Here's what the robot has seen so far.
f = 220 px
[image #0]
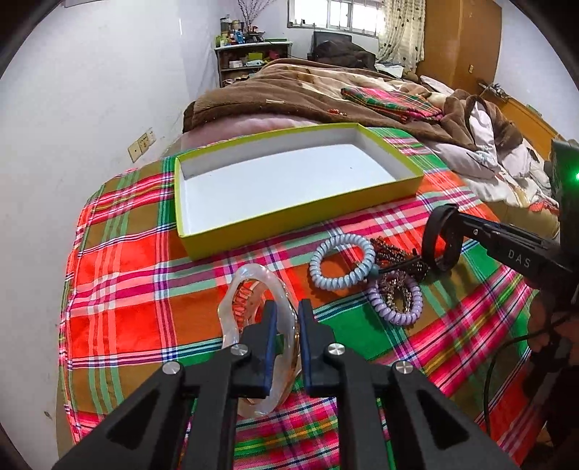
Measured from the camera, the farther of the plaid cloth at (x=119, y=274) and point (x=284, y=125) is point (x=284, y=125).
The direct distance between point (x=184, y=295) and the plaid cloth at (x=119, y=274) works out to 8cm.
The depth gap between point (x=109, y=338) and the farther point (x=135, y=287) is 3cm.
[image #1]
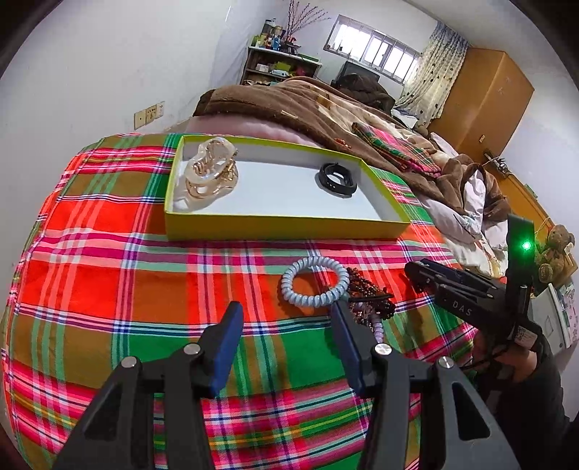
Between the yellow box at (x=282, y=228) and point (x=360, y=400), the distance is 16cm.
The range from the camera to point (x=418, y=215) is 35cm.
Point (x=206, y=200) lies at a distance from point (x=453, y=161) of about 105cm.
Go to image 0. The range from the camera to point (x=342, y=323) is 15cm.
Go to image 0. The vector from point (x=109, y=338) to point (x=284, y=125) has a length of 47cm.
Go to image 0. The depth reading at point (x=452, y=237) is 17cm.
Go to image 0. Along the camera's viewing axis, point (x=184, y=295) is 16cm out.
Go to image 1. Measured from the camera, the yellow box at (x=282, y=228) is 20cm away.
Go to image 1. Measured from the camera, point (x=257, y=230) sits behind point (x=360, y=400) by 6cm.
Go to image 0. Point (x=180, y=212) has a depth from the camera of 19cm.
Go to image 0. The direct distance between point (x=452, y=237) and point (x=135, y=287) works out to 29cm.
